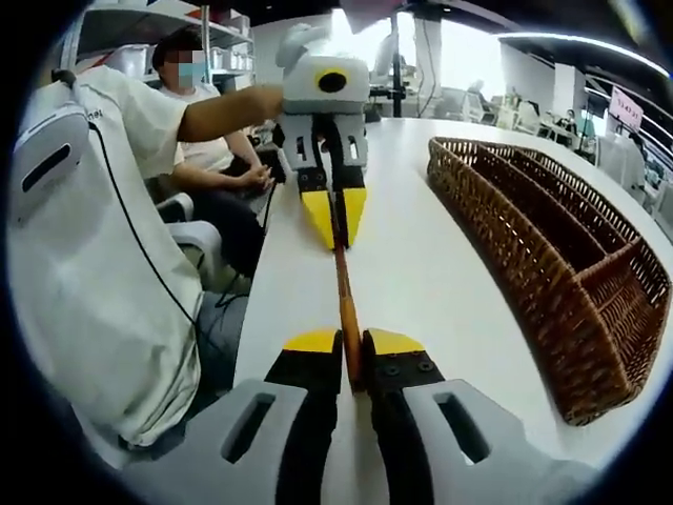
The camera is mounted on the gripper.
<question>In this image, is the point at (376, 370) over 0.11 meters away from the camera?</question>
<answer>No.</answer>
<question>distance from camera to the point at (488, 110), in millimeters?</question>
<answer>2920</answer>
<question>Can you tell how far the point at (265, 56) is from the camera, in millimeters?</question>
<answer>2491</answer>
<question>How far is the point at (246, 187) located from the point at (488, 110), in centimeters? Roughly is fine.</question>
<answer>411</answer>
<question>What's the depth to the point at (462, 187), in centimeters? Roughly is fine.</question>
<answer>20</answer>
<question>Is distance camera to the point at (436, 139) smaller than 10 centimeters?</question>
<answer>No.</answer>
